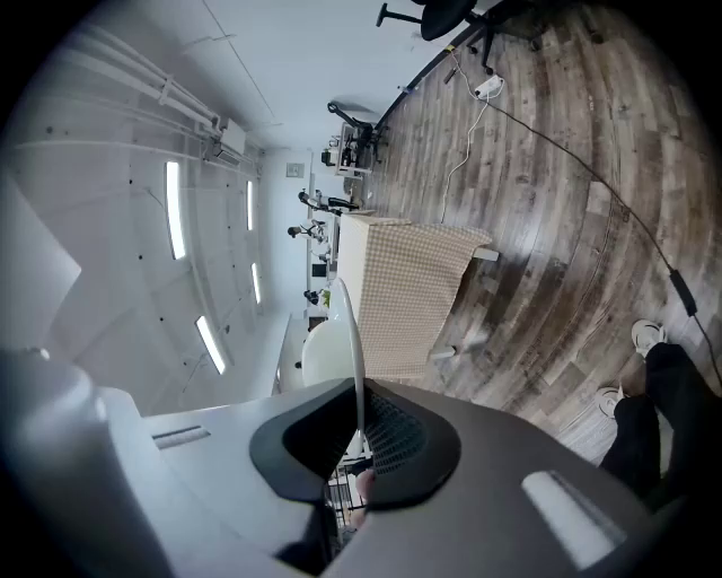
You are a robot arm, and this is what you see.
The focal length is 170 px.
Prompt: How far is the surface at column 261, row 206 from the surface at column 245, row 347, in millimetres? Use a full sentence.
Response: The distance from the surface at column 261, row 206 to the surface at column 245, row 347 is 4236 mm.

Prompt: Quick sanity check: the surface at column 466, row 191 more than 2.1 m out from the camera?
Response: No

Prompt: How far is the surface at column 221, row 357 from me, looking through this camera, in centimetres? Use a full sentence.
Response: The surface at column 221, row 357 is at a depth of 321.6 cm.

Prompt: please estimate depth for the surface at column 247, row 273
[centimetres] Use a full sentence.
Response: The range from the camera to the surface at column 247, row 273 is 463.0 cm.

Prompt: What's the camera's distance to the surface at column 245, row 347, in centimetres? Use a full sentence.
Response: The surface at column 245, row 347 sits 417.6 cm from the camera.

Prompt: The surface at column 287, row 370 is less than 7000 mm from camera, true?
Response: Yes

